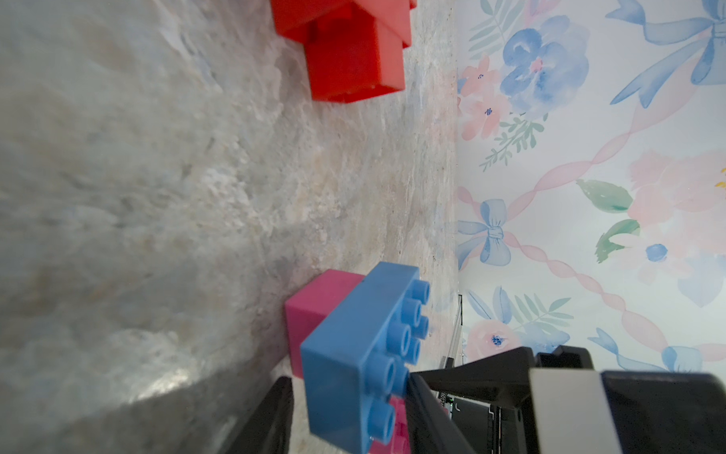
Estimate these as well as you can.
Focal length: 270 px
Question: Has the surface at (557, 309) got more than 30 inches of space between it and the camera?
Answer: no

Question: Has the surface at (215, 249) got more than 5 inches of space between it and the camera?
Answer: no

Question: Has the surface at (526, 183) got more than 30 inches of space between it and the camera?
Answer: no

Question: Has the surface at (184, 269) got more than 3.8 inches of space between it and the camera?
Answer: no

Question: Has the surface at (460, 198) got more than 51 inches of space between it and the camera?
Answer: no

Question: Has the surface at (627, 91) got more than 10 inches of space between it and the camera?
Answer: yes

